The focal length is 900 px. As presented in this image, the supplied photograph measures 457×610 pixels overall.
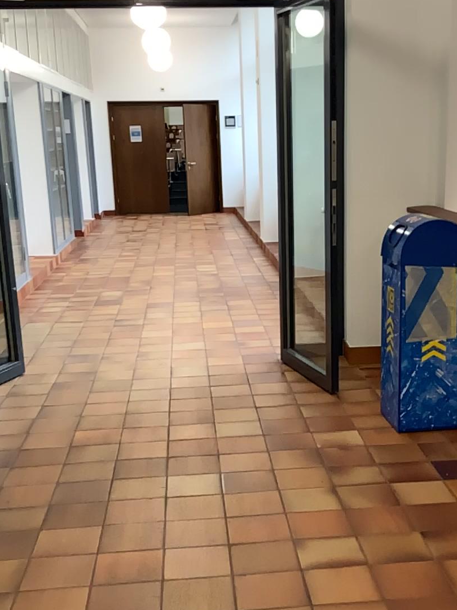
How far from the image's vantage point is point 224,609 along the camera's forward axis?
288 cm

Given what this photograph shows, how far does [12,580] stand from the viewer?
3.14m

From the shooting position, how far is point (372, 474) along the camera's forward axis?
401cm

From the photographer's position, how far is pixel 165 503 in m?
3.74

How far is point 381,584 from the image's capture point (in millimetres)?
2992

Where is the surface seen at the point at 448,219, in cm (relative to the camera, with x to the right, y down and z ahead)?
(112, -43, 454)

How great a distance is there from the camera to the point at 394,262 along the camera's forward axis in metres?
4.62

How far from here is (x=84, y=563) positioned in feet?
10.6

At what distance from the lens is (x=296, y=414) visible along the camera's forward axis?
4.86m

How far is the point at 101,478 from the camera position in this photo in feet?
13.2
